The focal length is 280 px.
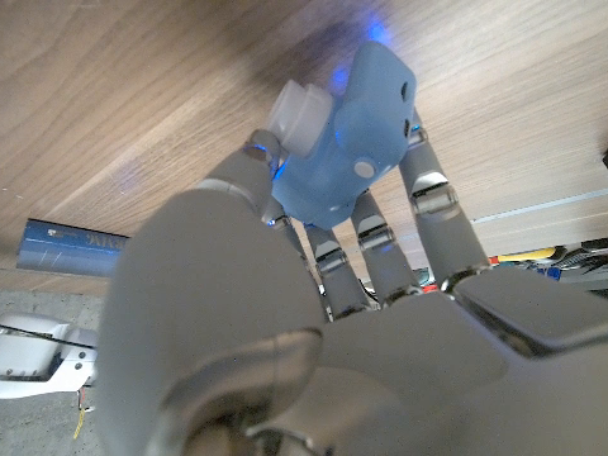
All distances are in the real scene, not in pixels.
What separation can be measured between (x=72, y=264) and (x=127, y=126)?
304 millimetres

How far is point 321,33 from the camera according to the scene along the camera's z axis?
0.137 meters

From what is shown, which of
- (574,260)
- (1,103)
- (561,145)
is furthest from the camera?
(574,260)

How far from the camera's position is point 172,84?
6.18 inches

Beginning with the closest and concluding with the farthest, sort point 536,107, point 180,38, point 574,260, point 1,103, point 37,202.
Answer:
point 180,38 < point 1,103 < point 536,107 < point 37,202 < point 574,260

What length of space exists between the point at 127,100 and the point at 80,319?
82.7 cm

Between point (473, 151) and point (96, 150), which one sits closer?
point (96, 150)

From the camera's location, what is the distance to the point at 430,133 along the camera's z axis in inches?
8.23

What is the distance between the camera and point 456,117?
7.66 inches

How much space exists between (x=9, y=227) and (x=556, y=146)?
55.2cm

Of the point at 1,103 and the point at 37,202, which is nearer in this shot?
the point at 1,103

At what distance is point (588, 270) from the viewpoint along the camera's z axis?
0.988m

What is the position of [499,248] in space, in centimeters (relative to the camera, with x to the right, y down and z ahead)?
(36.8, 3.7, 53.3)

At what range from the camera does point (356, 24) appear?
0.134m

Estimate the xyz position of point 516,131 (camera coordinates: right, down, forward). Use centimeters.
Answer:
(15.6, -6.5, 21.3)

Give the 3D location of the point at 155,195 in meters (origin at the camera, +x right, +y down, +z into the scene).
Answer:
(-0.144, -0.028, 0.270)

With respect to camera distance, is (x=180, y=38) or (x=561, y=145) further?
(x=561, y=145)

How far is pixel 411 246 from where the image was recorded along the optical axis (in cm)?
48.3

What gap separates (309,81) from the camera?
0.528ft

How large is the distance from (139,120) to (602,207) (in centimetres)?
52.1

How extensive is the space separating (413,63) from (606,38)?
0.095 meters

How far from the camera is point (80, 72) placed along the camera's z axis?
0.147 metres

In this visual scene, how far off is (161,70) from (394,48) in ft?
0.394
